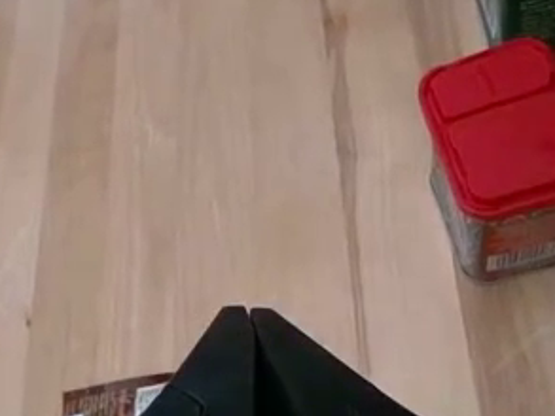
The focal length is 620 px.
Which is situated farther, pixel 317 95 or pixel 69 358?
pixel 317 95

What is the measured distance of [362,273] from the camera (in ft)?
1.004

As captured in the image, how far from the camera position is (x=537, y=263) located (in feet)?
0.903

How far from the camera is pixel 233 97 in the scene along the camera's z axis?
371 mm

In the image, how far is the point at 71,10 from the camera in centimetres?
44.6

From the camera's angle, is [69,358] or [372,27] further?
[372,27]

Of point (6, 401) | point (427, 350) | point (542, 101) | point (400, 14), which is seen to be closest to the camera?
point (542, 101)

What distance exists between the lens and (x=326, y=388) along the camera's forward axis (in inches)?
2.89

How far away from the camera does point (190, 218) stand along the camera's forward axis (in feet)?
1.131

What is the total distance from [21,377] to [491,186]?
0.265m

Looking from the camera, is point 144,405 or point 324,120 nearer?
point 144,405

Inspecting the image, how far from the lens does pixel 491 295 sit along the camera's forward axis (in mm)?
287

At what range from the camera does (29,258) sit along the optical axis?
1.193 ft

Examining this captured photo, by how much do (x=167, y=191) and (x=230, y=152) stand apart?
43 mm

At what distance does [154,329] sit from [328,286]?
95 mm

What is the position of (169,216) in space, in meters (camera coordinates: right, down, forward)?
(-0.063, 0.005, 0.349)

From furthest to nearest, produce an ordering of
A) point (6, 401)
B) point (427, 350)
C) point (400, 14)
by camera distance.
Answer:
point (400, 14), point (6, 401), point (427, 350)

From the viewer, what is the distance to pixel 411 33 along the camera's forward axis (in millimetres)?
356

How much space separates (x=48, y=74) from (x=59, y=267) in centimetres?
15.4

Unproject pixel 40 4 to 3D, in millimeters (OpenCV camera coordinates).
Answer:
(-183, -158, 460)

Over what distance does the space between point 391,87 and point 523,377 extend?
0.527ft

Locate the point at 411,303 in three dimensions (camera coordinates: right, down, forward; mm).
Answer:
(61, 45, 294)

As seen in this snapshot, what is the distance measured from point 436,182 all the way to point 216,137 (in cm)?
12.9
